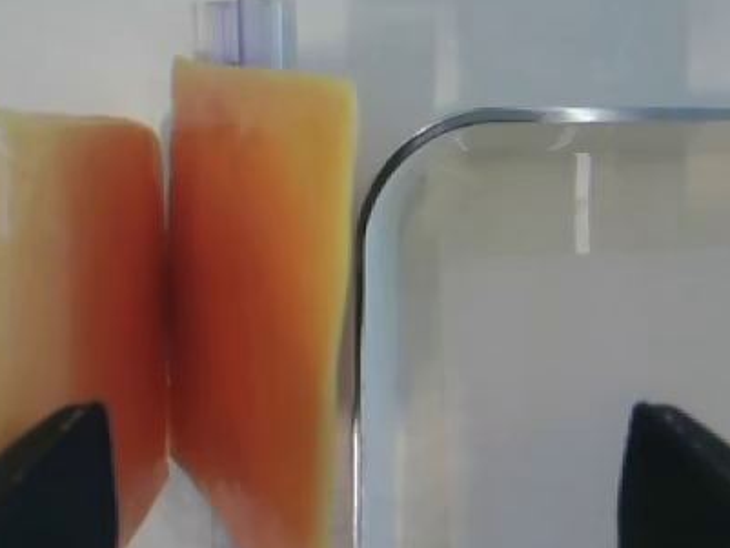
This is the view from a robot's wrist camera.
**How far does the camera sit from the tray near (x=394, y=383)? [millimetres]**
Estimated at 217 millimetres.

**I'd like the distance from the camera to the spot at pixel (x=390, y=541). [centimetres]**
22.3 centimetres or so.

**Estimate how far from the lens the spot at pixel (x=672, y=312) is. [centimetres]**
It's roughly 21.5 centimetres from the lens.

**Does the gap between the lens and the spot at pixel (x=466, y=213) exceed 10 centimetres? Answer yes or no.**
yes

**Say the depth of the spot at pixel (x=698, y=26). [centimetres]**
That's 19.9 centimetres.

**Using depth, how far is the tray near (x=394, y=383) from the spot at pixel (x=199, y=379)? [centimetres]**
Close to 5.7 centimetres.

